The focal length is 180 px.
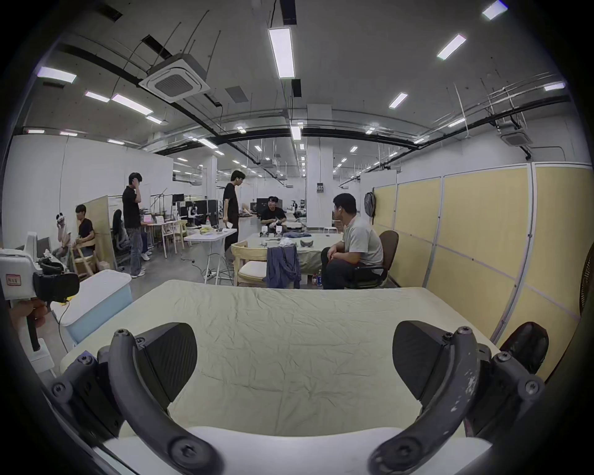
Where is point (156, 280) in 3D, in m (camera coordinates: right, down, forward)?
(-2.152, 0.647, 2.078)

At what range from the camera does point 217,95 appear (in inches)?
182.67

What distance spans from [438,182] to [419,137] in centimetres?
705.9

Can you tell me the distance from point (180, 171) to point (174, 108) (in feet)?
9.85

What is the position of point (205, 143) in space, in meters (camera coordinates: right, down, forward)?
(-3.331, -3.419, 5.208)

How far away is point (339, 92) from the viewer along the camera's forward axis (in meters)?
4.81

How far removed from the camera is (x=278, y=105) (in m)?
5.76

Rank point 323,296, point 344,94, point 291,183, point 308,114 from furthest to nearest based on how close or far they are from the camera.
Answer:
point 291,183 > point 308,114 > point 344,94 > point 323,296

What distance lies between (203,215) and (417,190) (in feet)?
21.78

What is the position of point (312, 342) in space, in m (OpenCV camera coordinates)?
(0.062, 0.443, 0.659)

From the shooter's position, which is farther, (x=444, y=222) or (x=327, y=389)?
(x=444, y=222)

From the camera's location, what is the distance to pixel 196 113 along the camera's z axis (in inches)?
208.19

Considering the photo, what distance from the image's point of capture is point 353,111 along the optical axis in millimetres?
6023

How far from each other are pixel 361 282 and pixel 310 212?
550.7 centimetres

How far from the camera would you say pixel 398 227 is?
2.18 meters

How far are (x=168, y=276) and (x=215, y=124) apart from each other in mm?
5730

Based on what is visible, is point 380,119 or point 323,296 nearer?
point 323,296

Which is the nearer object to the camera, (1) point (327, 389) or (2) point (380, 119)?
(1) point (327, 389)

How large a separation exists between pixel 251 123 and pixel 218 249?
5845mm

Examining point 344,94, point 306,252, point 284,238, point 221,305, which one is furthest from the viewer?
point 344,94

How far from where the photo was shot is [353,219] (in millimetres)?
1508

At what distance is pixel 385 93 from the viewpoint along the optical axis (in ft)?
14.34

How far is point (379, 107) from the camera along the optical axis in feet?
17.58
